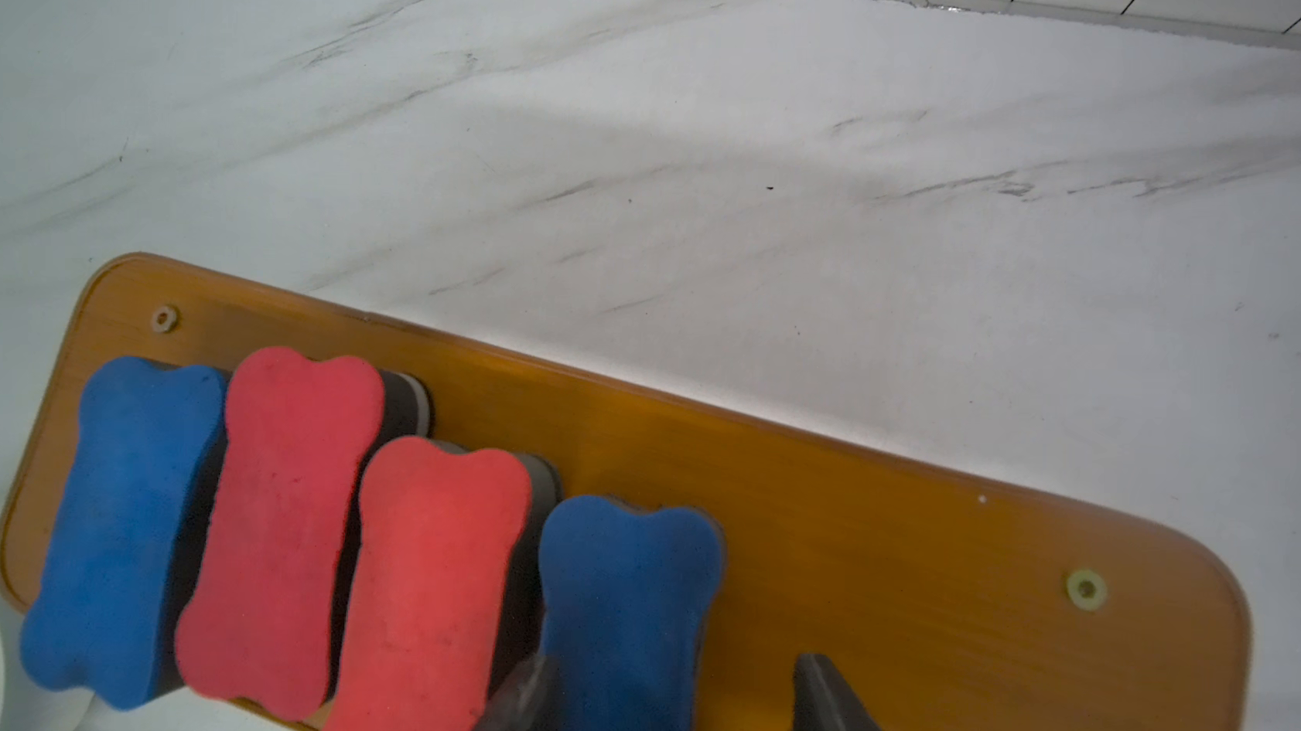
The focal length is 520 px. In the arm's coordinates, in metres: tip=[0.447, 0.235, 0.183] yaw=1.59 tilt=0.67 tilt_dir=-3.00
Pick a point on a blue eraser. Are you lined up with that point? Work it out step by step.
Blue eraser: pixel (627, 590)
Spot straight below the gripper: (679, 684)
Gap right in the image ≈ -0.011 m
Gap up in the image ≈ 0.014 m
Image right, in the arm's axes = (cos(yaw), sin(yaw)) = (cos(1.59), sin(1.59)) = (-0.019, 1.000)
Image up, in the arm's axes = (-sin(yaw), cos(yaw)) = (-1.000, -0.019)
Move = gap right · image right + gap up · image up = -0.011 · (-0.019, 1.000) + 0.014 · (-1.000, -0.019) = (-0.014, -0.011) m
Goal = tip + move = (0.447, 0.235) + (-0.014, -0.011) = (0.433, 0.224) m
Distance to move = √((-0.014)² + (-0.011)²) = 0.018 m
Lined up (within 0.02 m)? 0.018 < 0.02, so yes
